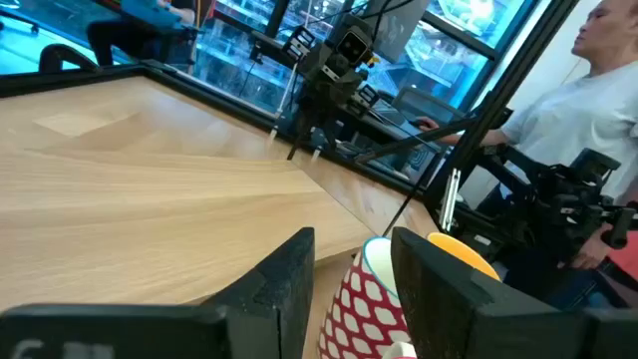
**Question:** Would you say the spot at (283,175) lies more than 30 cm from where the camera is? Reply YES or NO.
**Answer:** YES

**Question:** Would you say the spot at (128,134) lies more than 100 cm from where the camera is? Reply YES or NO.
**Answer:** NO

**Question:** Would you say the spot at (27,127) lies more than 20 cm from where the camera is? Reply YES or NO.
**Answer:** YES

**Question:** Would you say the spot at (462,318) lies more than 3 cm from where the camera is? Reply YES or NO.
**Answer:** YES

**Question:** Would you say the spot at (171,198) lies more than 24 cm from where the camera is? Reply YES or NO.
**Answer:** YES

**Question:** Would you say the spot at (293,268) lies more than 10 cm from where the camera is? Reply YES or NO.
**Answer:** NO

